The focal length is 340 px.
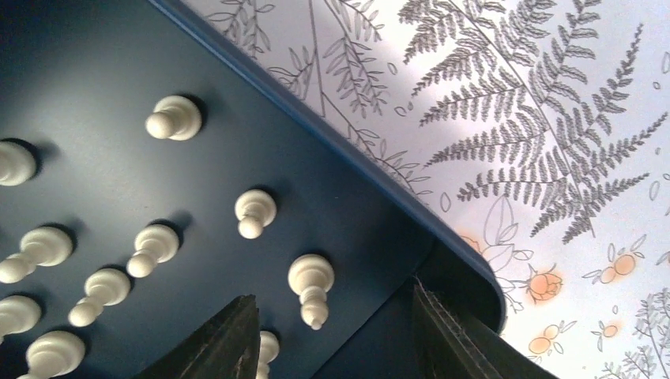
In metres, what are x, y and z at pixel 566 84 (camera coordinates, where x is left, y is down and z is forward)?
(-0.096, -0.045, 0.141)

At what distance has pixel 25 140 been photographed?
119 mm

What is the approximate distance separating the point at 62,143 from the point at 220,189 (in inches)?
2.25

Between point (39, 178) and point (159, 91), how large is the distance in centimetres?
5.6

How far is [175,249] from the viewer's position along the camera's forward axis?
0.443 feet

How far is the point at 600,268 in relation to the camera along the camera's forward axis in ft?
0.575

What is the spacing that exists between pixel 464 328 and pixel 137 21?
133mm

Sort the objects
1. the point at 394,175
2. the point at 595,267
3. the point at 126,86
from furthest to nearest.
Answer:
the point at 595,267 → the point at 394,175 → the point at 126,86

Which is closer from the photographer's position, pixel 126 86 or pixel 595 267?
pixel 126 86

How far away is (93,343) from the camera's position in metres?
0.149

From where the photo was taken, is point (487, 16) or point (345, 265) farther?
point (345, 265)

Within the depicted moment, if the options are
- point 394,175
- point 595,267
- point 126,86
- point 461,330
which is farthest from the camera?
point 595,267

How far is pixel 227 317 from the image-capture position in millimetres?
77

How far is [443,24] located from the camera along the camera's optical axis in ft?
0.416

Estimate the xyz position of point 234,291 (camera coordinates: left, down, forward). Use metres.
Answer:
(0.045, 0.044, 0.150)

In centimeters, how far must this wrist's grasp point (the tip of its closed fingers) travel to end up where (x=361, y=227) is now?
5.6

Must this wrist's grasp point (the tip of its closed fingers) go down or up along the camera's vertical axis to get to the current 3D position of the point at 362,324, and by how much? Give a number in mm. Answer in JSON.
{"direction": "down", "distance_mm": 30}

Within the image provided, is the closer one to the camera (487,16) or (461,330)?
(461,330)

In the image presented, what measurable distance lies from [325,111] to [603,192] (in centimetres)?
13.8

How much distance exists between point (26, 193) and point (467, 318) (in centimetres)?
15.6

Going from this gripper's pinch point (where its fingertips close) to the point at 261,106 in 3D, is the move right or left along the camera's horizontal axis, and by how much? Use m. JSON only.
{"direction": "left", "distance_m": 0.030}

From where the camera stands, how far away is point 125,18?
0.111m

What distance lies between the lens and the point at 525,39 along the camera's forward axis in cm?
13.2

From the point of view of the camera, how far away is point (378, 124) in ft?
0.445

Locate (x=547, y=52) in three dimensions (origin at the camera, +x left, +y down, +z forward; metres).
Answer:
(-0.085, -0.056, 0.135)

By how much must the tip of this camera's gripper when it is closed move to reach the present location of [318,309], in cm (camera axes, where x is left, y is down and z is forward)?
(0.9, 0.8, 2.6)
